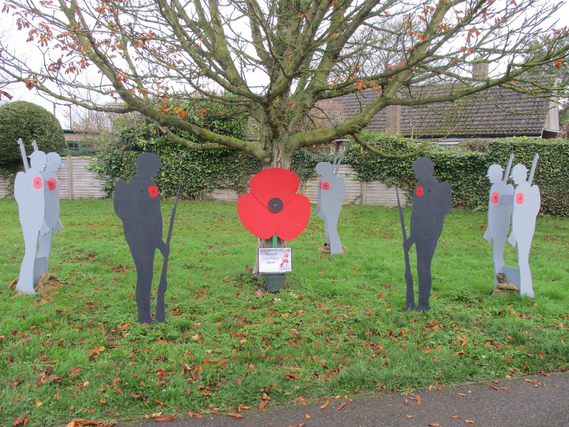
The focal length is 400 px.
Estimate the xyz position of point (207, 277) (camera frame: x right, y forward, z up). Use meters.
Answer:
(-1.16, 6.05, -0.97)

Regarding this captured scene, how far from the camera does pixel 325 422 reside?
2.79 m

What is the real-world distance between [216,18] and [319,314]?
3.77m

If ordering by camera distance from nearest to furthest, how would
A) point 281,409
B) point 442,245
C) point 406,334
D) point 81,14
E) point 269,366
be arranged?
point 281,409 → point 269,366 → point 406,334 → point 81,14 → point 442,245

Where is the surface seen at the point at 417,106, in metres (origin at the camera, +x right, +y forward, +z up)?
(1.80, 5.38, 1.44)

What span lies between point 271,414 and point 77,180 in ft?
51.1

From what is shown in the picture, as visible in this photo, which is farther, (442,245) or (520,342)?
(442,245)

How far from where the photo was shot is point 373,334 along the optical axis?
13.7 feet

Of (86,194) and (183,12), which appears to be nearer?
(183,12)

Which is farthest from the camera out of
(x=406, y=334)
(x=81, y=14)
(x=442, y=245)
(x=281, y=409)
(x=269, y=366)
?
(x=442, y=245)

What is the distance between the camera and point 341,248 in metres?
7.73

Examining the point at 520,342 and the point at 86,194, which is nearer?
the point at 520,342

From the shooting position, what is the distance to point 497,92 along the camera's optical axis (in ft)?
50.3

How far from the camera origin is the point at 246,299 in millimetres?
5125

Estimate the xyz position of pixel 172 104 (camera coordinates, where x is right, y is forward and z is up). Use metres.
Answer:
(-1.69, 6.02, 1.65)

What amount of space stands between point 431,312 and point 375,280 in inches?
53.1

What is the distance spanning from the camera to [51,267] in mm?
6383

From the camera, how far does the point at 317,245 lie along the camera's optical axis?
8.60 meters

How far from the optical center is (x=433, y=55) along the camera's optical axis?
4.60 metres

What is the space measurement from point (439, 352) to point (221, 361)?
204 centimetres

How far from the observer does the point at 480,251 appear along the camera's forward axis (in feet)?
26.6

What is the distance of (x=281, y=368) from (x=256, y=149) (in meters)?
3.31

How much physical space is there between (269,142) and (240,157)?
935cm
